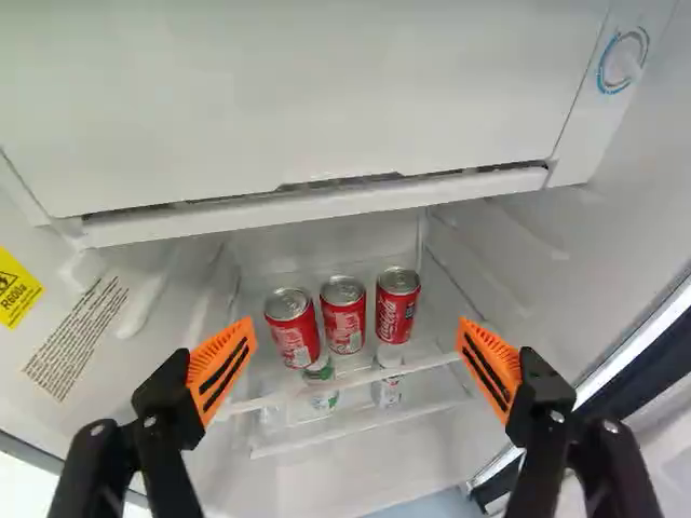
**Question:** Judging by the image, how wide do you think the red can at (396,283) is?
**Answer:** around 4.8 cm

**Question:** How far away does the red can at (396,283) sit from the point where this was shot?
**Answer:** around 32.3 cm

